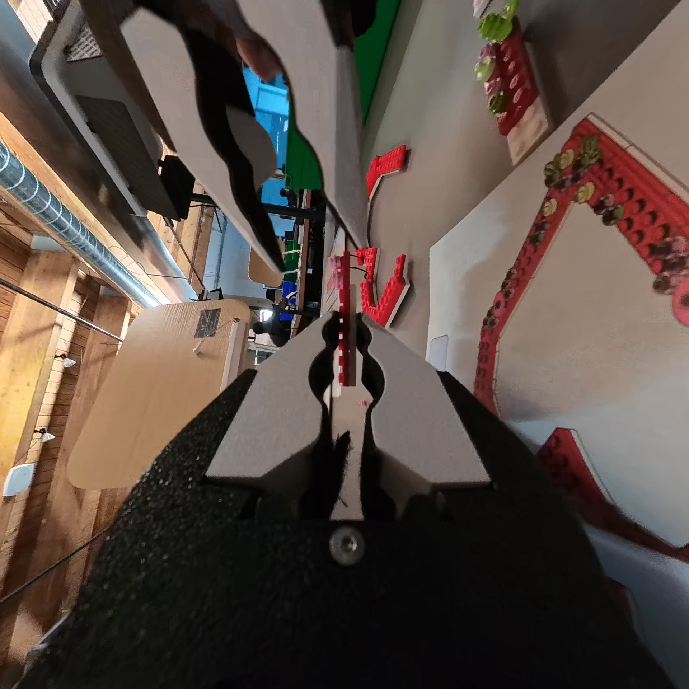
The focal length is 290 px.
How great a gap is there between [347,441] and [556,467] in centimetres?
27.0

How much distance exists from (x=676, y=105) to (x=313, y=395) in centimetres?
11.5

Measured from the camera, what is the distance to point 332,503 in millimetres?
332

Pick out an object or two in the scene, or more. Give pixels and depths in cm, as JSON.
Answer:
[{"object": "red plate", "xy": [346, 335], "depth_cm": 13.4}]

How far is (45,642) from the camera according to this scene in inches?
106.55

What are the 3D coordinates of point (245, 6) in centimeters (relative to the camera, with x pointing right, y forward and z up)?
(-3.1, 9.1, 10.7)

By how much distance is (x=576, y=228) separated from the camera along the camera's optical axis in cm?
9.0

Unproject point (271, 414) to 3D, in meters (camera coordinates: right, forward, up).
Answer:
(-0.020, 0.079, -0.019)

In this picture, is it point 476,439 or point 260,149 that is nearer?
point 476,439

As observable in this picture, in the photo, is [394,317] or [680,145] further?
[394,317]

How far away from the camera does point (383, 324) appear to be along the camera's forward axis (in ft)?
0.763

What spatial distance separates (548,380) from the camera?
93 mm

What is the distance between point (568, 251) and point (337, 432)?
347 mm

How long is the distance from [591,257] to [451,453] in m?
0.071

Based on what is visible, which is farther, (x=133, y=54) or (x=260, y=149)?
(x=260, y=149)

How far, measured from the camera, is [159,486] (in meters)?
0.062

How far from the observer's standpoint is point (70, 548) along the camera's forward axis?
3.513 meters

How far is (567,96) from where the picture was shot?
9.9 centimetres
